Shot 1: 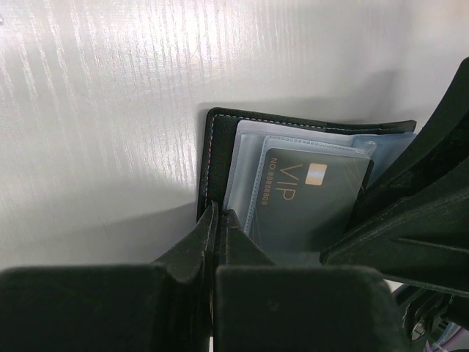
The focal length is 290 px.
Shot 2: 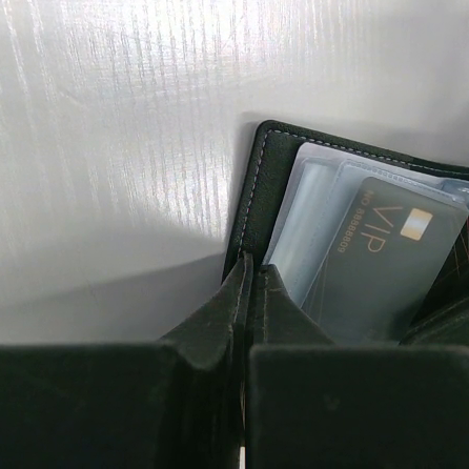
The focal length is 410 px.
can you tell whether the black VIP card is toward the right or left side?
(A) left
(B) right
B
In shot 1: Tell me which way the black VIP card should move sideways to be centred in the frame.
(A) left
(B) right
A
